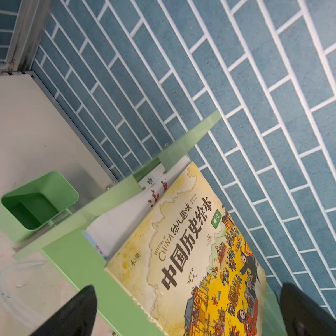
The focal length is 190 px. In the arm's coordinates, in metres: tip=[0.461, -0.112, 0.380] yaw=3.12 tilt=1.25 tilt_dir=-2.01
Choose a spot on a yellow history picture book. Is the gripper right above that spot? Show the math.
Yellow history picture book: at (202, 262)
Going straight down, the gripper lands at: (0, 310)
Error right in the picture ≈ 0.127 m
Error up in the picture ≈ 0.044 m
Picture right, in the arm's axes = (cos(yaw), sin(yaw)) = (cos(3.12), sin(3.12)) = (-1.000, 0.022)
Picture up, in the arm's axes = (-sin(yaw), cos(yaw)) = (-0.022, -1.000)
Move = error right · picture right + error up · picture up = 0.127 · (-1.000, 0.022) + 0.044 · (-0.022, -1.000) = (-0.128, -0.041) m
Goal = tip + move = (0.461, -0.112) + (-0.128, -0.041) = (0.333, -0.153) m
Distance to move = √((-0.128)² + (-0.041)²) = 0.134 m
Lined up (within 0.02 m)? 0.134 ≥ 0.02, so no
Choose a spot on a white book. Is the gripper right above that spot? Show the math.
White book: at (124, 221)
Going straight down, the gripper lands at: (0, 310)
Error right in the picture ≈ 0.010 m
Error up in the picture ≈ 0.061 m
Picture right, in the arm's axes = (cos(yaw), sin(yaw)) = (cos(3.12), sin(3.12)) = (-1.000, 0.022)
Picture up, in the arm's axes = (-sin(yaw), cos(yaw)) = (-0.022, -1.000)
Move = error right · picture right + error up · picture up = 0.010 · (-1.000, 0.022) + 0.061 · (-0.022, -1.000) = (-0.011, -0.061) m
Goal = tip + move = (0.461, -0.112) + (-0.011, -0.061) = (0.450, -0.173) m
Distance to move = √((-0.011)² + (-0.061)²) = 0.062 m
Lined up (within 0.02 m)? 0.062 ≥ 0.02, so no
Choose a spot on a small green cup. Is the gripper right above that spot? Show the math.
Small green cup: at (37, 203)
Going straight down, the gripper lands at: (0, 310)
Error right in the picture ≈ -0.015 m (measured parallel to the ground, though from here the point appears right of the landing spot)
Error up in the picture ≈ 0.159 m
Picture right, in the arm's axes = (cos(yaw), sin(yaw)) = (cos(3.12), sin(3.12)) = (-1.000, 0.022)
Picture up, in the arm's axes = (-sin(yaw), cos(yaw)) = (-0.022, -1.000)
Move = error right · picture right + error up · picture up = -0.015 · (-1.000, 0.022) + 0.159 · (-0.022, -1.000) = (0.012, -0.159) m
Goal = tip + move = (0.461, -0.112) + (0.012, -0.159) = (0.473, -0.271) m
Distance to move = √(0.012² + (-0.159)²) = 0.159 m
Lined up (within 0.02 m)? 0.159 ≥ 0.02, so no
